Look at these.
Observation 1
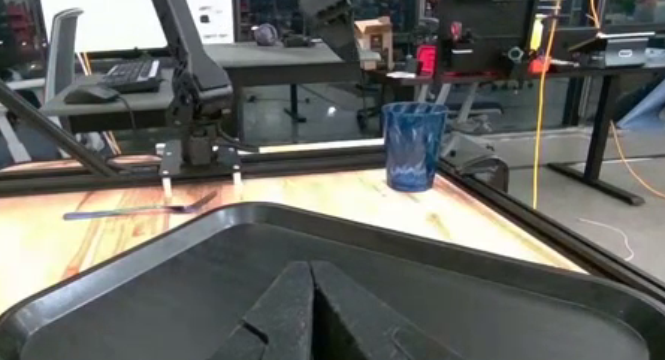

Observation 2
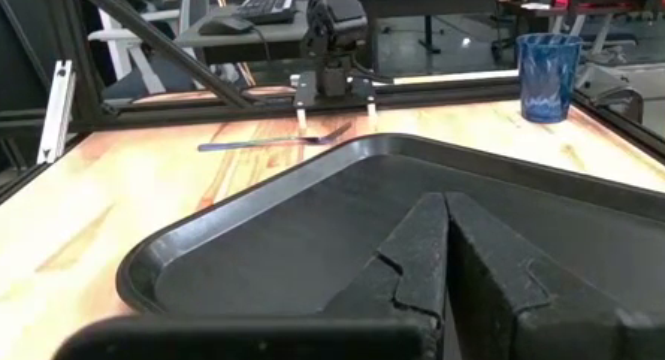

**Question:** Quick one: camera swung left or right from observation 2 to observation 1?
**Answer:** right

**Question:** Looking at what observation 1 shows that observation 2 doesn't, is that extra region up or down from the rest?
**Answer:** up

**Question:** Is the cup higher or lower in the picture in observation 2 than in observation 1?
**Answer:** higher

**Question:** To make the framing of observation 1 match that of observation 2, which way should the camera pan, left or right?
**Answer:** left

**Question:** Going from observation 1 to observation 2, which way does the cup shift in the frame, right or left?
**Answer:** right

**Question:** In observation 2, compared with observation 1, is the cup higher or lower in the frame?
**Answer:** higher

